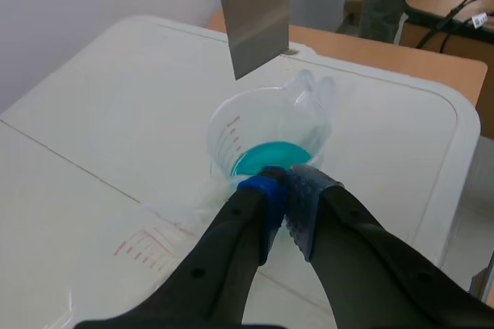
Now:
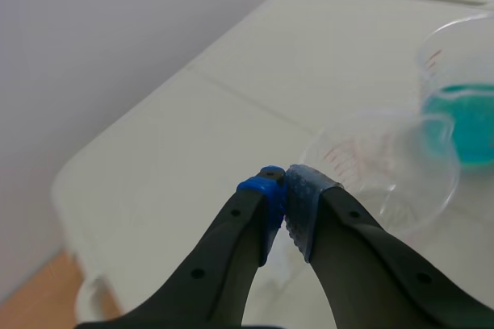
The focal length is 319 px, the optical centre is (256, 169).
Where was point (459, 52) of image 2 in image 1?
[256, 116]
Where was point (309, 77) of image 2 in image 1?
[137, 130]
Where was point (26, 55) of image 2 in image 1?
out of view
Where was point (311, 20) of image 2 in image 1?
[143, 62]
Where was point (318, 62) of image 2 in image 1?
[147, 112]
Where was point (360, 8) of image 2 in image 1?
[192, 50]
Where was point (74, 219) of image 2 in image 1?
out of view
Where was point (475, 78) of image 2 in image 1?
[276, 137]
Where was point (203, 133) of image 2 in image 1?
[15, 204]
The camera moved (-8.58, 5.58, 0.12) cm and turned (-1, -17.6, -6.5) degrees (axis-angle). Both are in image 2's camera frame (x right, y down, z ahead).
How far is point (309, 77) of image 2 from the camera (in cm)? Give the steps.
In image 1: (137, 130)
Lens distortion: small
Without the rotation = (137, 130) rotated by (1, 17.6, 6.5) degrees = (245, 120)
Parallax in x = 245 − 309 = -64 px
Pixels from centre = 245 − 256 = -11 px
Depth = (focal length × move right − pixels from centre × move ahead) ÷ parallax = (319 × (-8.58) − (-11) × 0.12) ÷ (-64) = (-2737.02 − (-1.32)) ÷ (-64) = -2735.7 ÷ (-64) = 42.7 cm
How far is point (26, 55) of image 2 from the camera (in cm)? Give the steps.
In image 1: out of view, so can't triangulate
Depth ≈ 49.7 cm
